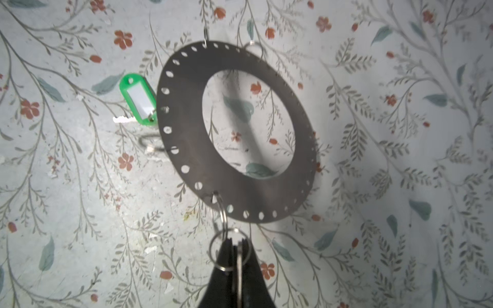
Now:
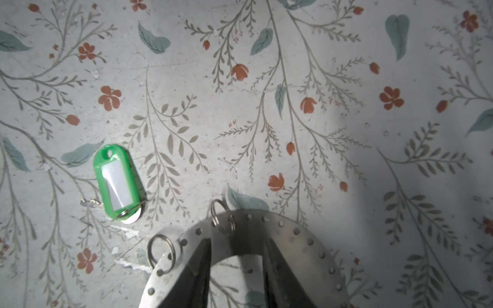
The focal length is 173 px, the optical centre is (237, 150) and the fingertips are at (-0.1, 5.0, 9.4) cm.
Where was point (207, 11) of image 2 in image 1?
out of view
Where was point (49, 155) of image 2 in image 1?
[80, 87]
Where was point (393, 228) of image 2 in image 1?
[334, 109]
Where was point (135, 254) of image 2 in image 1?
[162, 151]
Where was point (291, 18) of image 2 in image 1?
out of view
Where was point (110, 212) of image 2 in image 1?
[140, 120]
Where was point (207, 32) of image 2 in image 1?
out of view
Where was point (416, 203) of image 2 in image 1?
[346, 91]
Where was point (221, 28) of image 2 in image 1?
out of view
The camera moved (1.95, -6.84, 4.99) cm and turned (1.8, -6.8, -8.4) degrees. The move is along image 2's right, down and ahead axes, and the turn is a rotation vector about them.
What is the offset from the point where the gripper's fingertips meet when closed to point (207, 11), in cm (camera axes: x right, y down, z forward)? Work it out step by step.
Same point in image 1: out of view, so can't triangulate
Depth: about 12.6 cm
Right of the camera: about -2.2 cm
Down from the camera: about -9.5 cm
From the fingertips = (right, down, depth) - fingertips = (-2.2, -9.5, 12.6) - (-0.1, 5.0, 9.4) = (-2.1, -14.5, 3.2) cm
Between the fingers? no
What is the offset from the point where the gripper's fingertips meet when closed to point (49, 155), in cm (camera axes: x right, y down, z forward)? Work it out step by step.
Same point in image 1: (80, 87)
Lens distortion: small
Without the rotation = (80, 87) rotated by (-1.8, 6.8, 8.4) degrees = (124, 80)
Shift in x = 124 - 49 = 75 px
Pixels from centre = 124 - 237 = -113 px
Depth = (focal length * move right - pixels from centre * move ahead) / shift = (173 * 1.95 - (-113) * 4.99) / 75 = (337.35 - (-563.87)) / 75 = 901.22 / 75 = 12.0 cm
Right of the camera = (x - centre x) * depth / focal length = (49 - 237) * 12.0 / 173 = -13.0 cm
Down from the camera = (y - centre y) * depth / focal length = (155 - 150) * 12.0 / 173 = 0.3 cm
From the fingertips = (right, down, depth) - fingertips = (-13.0, 0.3, 12.0) - (-0.1, 5.0, 9.4) = (-12.9, -4.7, 2.6) cm
Between the fingers? no
